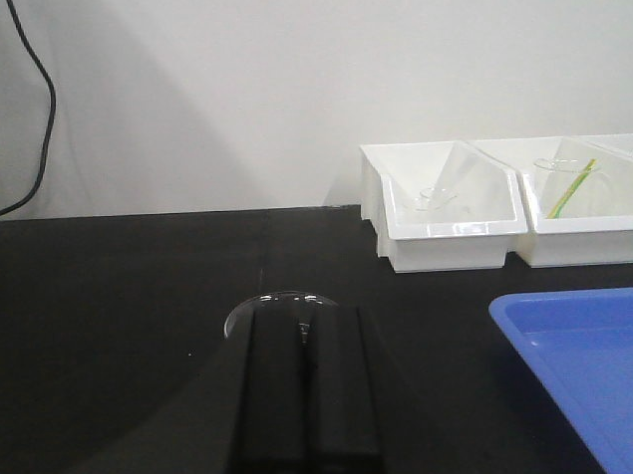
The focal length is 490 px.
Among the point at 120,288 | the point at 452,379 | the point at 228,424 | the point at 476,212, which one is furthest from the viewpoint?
the point at 476,212

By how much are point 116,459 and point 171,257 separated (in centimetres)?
61.5

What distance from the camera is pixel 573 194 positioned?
0.67m

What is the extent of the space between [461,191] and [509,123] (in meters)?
0.20

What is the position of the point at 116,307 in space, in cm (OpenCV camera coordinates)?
(-21.8, 7.7, 53.7)

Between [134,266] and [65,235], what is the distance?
18.1cm

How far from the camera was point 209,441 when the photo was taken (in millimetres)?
68

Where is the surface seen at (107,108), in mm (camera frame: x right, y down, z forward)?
(-325, -200, 752)

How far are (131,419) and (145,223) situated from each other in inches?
17.58

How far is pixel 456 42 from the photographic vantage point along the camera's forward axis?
0.75 metres

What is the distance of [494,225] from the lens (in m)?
0.56

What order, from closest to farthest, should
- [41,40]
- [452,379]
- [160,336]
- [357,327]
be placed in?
[357,327]
[452,379]
[160,336]
[41,40]

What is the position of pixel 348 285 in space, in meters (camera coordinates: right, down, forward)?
(0.037, 0.056, 0.569)

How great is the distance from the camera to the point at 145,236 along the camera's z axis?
727mm

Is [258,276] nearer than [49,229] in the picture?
Yes

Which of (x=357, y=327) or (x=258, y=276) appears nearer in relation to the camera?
(x=357, y=327)

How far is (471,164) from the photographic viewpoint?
2.219 ft

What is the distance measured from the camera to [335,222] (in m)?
0.76

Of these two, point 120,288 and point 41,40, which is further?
point 41,40

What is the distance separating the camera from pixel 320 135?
2.589 ft

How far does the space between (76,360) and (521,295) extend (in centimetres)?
41.5

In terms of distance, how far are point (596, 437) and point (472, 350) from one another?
0.14 meters

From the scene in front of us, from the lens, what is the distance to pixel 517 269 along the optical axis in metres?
0.59
